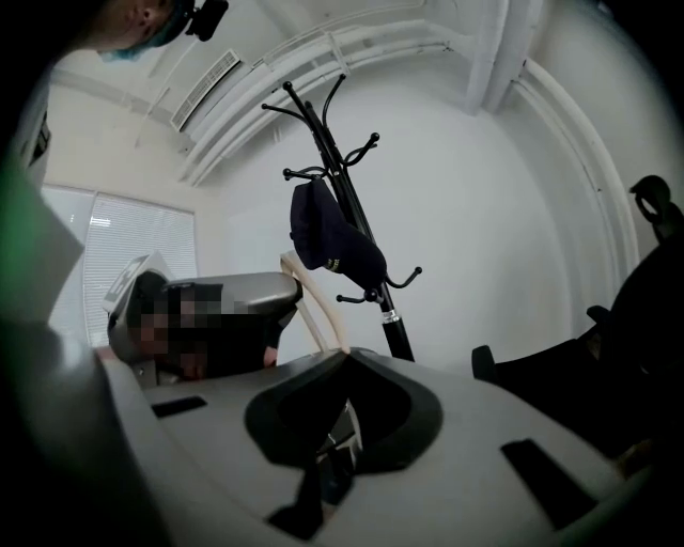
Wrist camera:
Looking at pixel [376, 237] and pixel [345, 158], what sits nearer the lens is pixel [345, 158].
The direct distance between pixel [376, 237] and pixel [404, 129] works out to 818 mm.
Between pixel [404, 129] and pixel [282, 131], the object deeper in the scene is pixel [282, 131].
